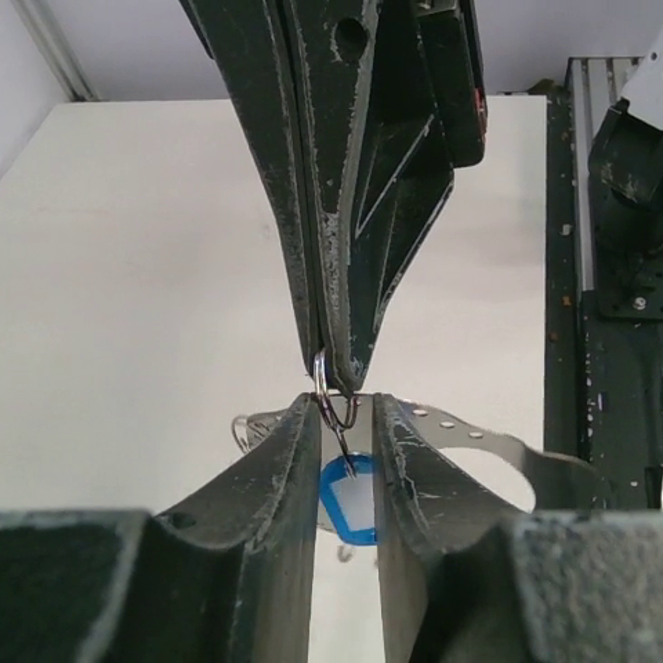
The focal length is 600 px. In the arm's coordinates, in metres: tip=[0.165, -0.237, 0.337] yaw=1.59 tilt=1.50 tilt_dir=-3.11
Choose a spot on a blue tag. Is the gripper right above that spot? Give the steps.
Blue tag: pixel (337, 496)
Where the gripper would land: (345, 404)
Offset right in the image ≈ -0.003 m
Offset up in the image ≈ -0.018 m
Image right, in the arm's axes = (cos(yaw), sin(yaw)) = (cos(1.59), sin(1.59)) = (-0.019, 1.000)
Image up, in the arm's axes = (-sin(yaw), cos(yaw)) = (-1.000, -0.019)
Move = offset right × image right + offset up × image up = -0.003 × (-0.019, 1.000) + (-0.018) × (-1.000, -0.019) = (0.018, -0.003) m
Target = tip + move = (0.165, -0.237) + (0.018, -0.003) = (0.183, -0.240) m
Length of the move = √(0.018² + (-0.003)²) = 0.018 m
Lined up (within 0.02 m)? 0.018 < 0.02, so yes
